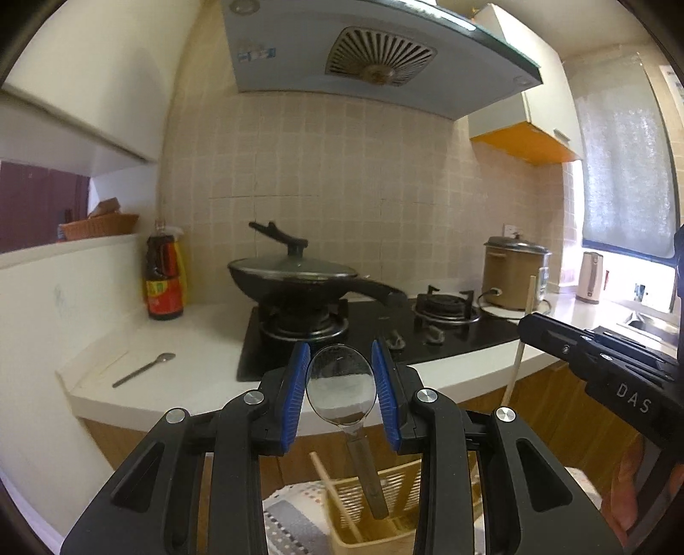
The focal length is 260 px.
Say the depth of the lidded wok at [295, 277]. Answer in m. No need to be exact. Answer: 0.49 m
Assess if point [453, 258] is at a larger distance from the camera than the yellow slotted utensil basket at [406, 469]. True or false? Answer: true
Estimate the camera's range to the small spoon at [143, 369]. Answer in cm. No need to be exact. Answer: 37 cm
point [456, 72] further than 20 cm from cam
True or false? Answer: true
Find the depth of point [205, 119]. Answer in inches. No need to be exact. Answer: 27 in
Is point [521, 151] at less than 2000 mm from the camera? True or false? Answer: true
